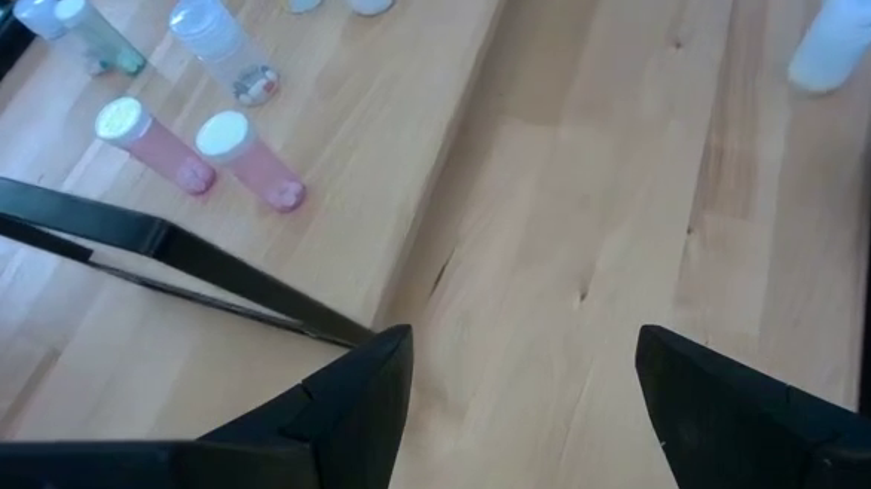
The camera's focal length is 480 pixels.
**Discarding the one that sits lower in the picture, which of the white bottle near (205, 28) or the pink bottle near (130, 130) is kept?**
the white bottle

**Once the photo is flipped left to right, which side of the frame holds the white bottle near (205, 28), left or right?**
right

